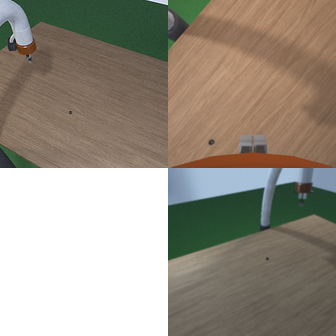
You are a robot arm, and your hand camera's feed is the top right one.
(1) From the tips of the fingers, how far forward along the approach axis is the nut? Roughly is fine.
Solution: about 29 cm
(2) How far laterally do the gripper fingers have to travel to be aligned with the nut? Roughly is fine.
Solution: left: 15 cm
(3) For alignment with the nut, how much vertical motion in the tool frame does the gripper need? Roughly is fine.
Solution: down: 16 cm
